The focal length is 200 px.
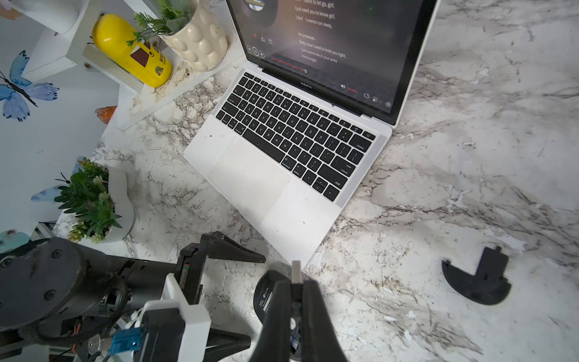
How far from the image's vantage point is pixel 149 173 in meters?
0.421

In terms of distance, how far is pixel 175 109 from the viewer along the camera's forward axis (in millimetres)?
447

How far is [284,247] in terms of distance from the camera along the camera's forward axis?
0.272 m

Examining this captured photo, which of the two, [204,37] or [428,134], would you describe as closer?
[428,134]

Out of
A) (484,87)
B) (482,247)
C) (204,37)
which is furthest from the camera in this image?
(204,37)

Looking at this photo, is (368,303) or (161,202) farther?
(161,202)

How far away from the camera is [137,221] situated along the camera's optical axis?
397 millimetres

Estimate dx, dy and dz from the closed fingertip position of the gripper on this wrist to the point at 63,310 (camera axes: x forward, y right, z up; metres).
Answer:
(0.048, -0.162, -0.035)

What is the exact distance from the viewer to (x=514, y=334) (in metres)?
0.184

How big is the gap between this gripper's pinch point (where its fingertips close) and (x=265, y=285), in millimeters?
162

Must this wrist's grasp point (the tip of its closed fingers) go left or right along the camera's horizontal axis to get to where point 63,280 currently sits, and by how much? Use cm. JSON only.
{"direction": "left", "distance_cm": 16.2}

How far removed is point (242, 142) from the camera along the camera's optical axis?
0.348 m

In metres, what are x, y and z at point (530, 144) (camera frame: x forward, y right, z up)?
(0.215, 0.256, 0.035)

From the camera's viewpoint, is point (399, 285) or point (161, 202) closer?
point (399, 285)

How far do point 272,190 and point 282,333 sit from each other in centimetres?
24.0

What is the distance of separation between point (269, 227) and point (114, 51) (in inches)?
16.53

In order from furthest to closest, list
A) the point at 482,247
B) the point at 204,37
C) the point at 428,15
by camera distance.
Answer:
the point at 204,37
the point at 482,247
the point at 428,15

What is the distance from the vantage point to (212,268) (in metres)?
0.312

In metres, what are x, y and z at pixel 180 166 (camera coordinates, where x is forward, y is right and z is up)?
(0.395, -0.215, 0.025)

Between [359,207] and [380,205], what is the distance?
0.025 m

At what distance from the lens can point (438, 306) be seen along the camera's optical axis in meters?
0.208

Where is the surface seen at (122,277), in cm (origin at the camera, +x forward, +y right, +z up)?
(19.2, -16.0, -8.6)

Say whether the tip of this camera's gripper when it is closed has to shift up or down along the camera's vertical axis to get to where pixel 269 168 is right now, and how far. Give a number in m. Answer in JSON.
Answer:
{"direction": "up", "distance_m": 0.067}

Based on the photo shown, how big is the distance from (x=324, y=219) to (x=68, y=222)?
61.5 cm

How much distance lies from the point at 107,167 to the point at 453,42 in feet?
2.071

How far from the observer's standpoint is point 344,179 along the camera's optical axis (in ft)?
0.878

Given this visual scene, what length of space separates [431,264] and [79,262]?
0.317 metres
